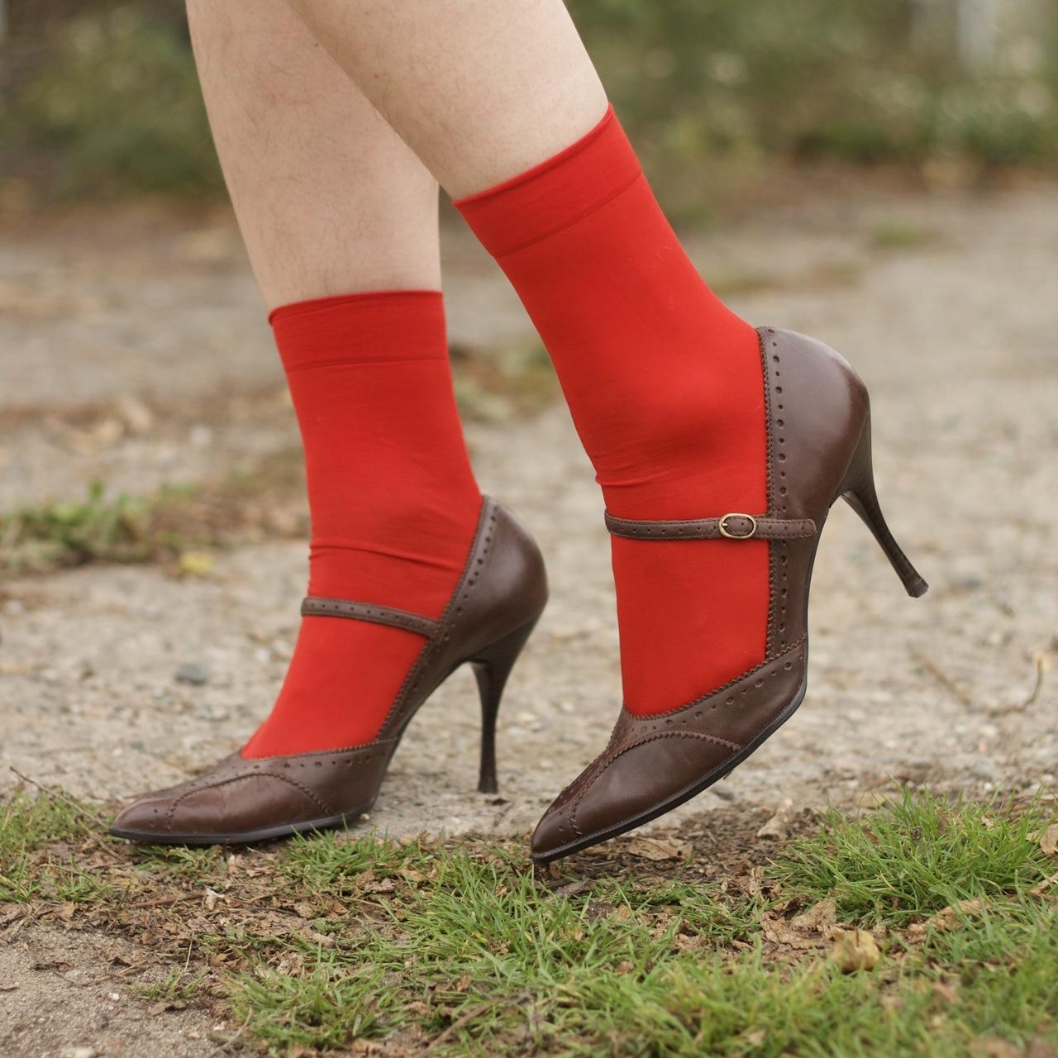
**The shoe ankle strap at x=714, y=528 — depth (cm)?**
It's roughly 81.9 cm from the lens.

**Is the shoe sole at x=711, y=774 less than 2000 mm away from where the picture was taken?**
yep

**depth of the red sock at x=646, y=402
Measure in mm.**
I'd estimate 810 mm.

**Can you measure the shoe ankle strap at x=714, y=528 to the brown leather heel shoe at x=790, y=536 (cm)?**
About 3.3 cm.

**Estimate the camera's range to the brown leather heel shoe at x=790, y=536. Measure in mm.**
Close to 824 mm.

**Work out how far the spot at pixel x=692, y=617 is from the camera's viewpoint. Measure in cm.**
Maybe 82.5 cm.

